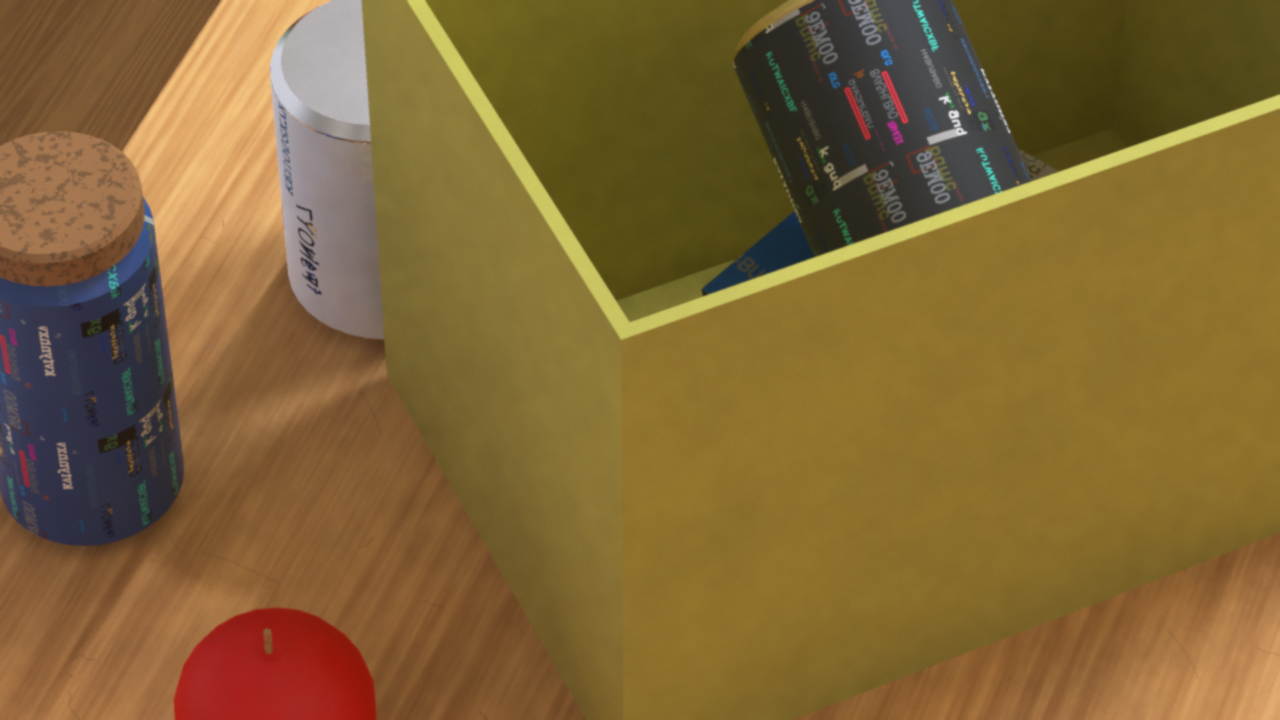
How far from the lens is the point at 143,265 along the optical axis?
1.40m

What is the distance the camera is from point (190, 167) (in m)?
1.60

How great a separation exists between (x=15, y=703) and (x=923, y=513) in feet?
1.03

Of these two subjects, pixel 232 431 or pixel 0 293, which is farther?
pixel 232 431

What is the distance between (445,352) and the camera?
4.738ft

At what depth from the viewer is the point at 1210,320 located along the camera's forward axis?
1375mm

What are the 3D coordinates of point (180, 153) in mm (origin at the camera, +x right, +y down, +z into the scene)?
(-173, -78, 1607)

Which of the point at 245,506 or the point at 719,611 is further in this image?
the point at 245,506

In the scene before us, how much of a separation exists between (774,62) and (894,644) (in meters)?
0.20

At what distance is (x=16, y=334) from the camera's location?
1395 millimetres

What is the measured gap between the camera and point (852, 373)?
131.0cm

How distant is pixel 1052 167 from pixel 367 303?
0.27m

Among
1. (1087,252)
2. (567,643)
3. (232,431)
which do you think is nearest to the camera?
(1087,252)

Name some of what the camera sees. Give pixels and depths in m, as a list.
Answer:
- can (874, 114): 1.352 m

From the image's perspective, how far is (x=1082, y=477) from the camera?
4.612 feet

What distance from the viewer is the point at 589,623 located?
1386 millimetres

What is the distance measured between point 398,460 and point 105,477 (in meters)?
0.11

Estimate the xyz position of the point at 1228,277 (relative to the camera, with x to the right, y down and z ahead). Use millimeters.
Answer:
(188, -26, 1363)
